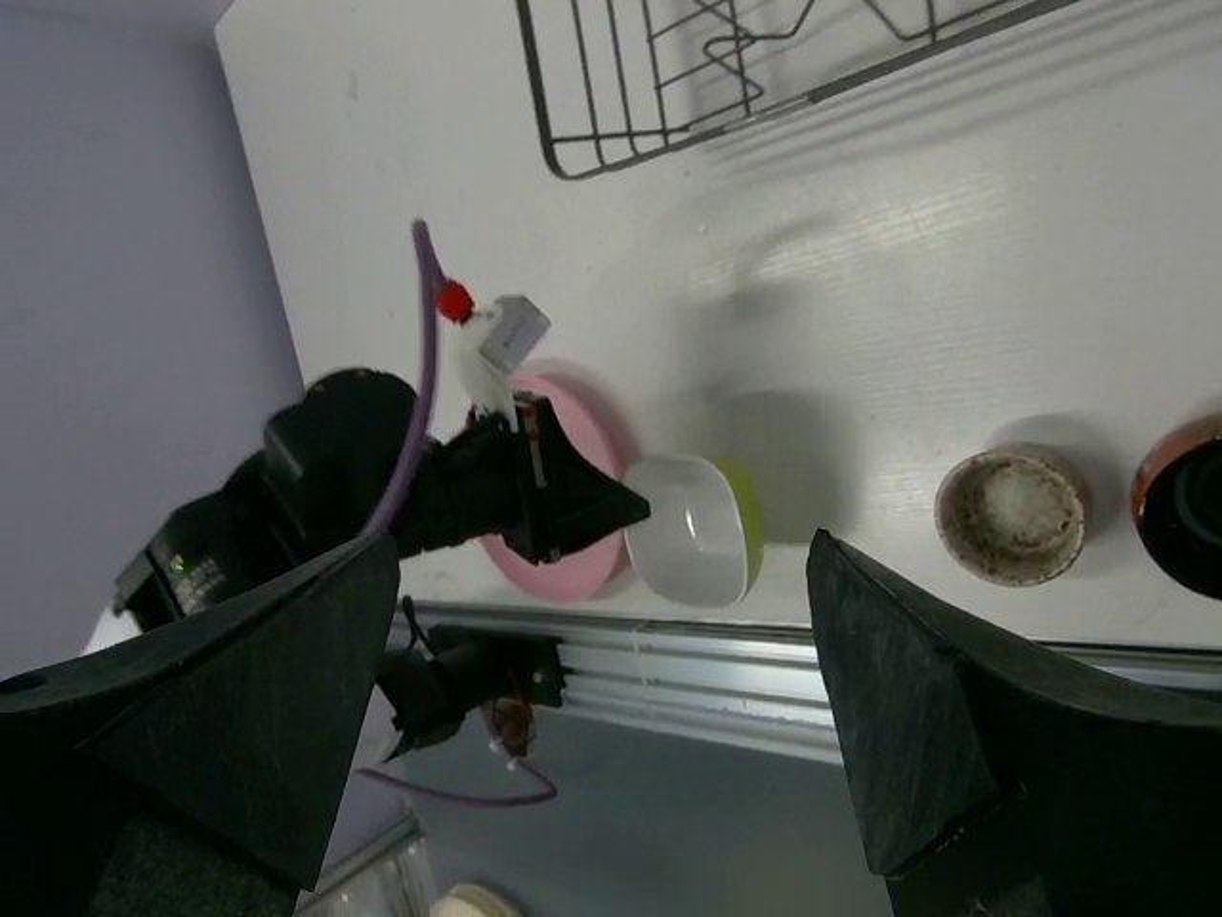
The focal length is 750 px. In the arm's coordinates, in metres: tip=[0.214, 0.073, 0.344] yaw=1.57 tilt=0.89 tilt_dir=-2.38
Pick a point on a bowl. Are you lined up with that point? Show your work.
Bowl: pixel (690, 553)
Going straight down, the gripper lands at: (1038, 357)
Gap right in the image ≈ -0.200 m
Gap up in the image ≈ -0.158 m
Image right, in the arm's axes = (cos(yaw), sin(yaw)) = (cos(1.57), sin(1.57)) = (0.001, 1.000)
Image up, in the arm's axes = (-sin(yaw), cos(yaw)) = (-1.000, 0.001)
Move = gap right × image right + gap up × image up = -0.200 × (0.001, 1.000) + (-0.158) × (-1.000, 0.001) = (0.158, -0.200) m
Goal = tip + move = (0.214, 0.073) + (0.158, -0.200) = (0.372, -0.127) m
Length of the move = √(0.158² + (-0.200)²) = 0.255 m
Lined up (within 0.02 m)? 0.255 ≥ 0.02, so no
